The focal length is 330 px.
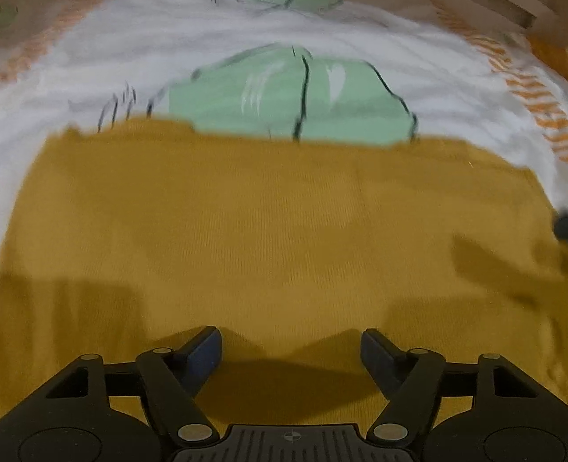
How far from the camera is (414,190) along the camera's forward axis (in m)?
0.207

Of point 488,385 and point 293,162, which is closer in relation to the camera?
point 488,385

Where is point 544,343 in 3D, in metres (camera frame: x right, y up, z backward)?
(0.156, -0.063, -0.143)

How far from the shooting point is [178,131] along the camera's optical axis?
0.229 m

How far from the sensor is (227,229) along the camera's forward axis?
174 millimetres

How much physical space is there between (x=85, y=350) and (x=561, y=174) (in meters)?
0.464

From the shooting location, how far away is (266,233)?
17.5cm

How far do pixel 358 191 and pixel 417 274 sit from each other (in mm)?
65

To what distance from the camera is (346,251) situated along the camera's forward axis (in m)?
0.173

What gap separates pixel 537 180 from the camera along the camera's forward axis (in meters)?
0.228

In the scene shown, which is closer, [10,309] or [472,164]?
[10,309]

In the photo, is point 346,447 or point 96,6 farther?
point 96,6

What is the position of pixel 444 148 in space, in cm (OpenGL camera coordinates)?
(12.9, 6.9, -24.0)

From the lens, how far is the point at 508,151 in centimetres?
27.3

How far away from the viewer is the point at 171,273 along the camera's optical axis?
6.03 inches

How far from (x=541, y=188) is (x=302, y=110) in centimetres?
22.3

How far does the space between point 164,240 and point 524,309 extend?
0.692 ft

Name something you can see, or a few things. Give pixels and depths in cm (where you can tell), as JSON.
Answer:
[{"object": "mustard knit garment", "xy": [268, 238], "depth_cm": 17.3}, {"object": "white bed sheet", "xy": [20, 108]}]
